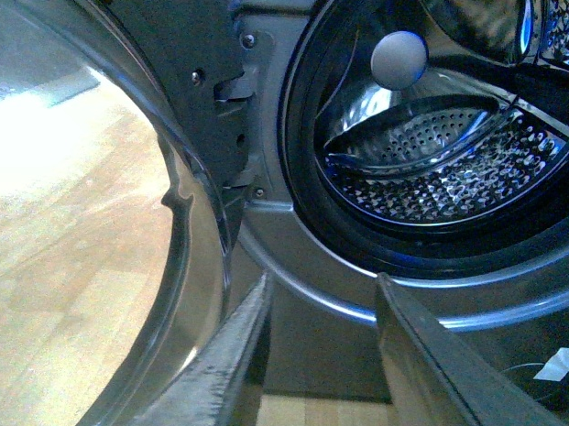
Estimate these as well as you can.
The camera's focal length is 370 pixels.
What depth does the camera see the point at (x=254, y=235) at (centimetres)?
41.2 cm

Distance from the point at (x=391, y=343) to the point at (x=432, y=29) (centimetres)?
75.7 cm

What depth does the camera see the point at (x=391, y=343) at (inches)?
3.4 in

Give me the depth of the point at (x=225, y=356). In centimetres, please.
6.7 cm

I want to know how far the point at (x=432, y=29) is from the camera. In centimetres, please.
69.0 cm

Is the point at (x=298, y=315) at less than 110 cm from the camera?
yes

